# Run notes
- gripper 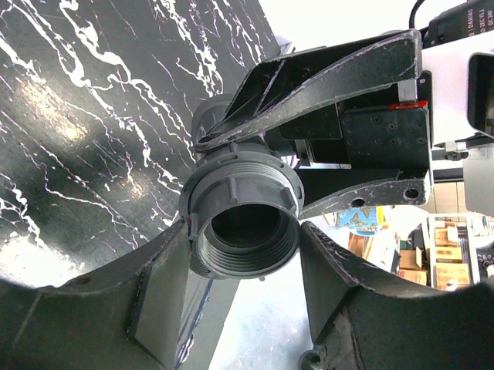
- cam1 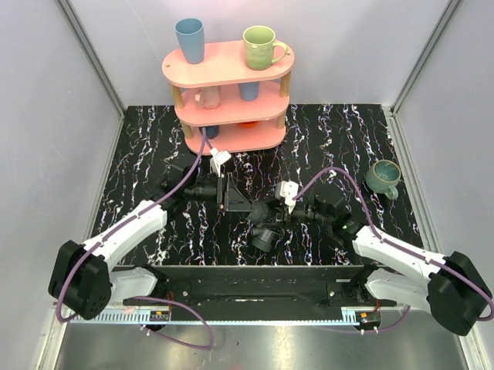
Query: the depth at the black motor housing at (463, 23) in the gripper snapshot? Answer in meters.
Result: I'd estimate 0.191 metres.
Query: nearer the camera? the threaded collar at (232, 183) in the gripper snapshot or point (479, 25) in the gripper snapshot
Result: Looks like the threaded collar at (232, 183) in the gripper snapshot.
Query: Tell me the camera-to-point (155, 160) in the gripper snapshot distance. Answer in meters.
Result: 0.353 metres.
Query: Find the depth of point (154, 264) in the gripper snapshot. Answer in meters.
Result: 0.089 metres from the camera.
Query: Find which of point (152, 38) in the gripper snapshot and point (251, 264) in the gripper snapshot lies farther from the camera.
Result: That would be point (152, 38) in the gripper snapshot.
